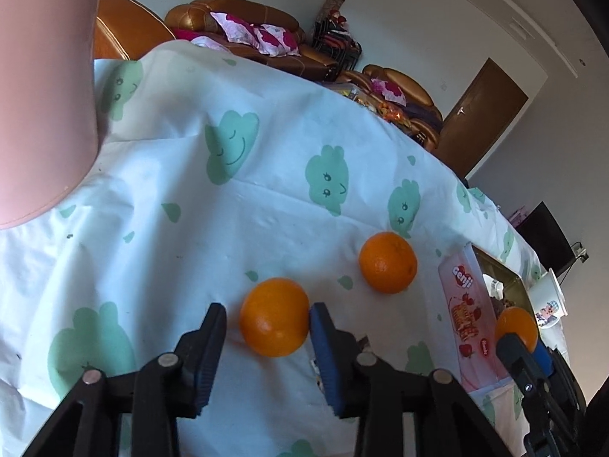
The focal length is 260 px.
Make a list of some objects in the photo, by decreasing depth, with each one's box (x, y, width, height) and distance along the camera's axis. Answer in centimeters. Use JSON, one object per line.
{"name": "pink and white pillow", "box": [371, 79, 36, 28], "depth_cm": 270.1}
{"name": "brown leather chair", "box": [336, 64, 107, 88], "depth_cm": 261.9}
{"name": "pink and white pillow", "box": [261, 24, 39, 32], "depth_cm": 218.2}
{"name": "pink and white pillow", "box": [254, 26, 34, 31], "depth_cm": 191.4}
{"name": "pink and white pillow", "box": [210, 12, 48, 37], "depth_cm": 160.2}
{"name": "pink and white pillow", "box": [190, 36, 41, 18], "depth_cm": 91.4}
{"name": "pink candy box", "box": [439, 243, 80, 149], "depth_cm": 18.5}

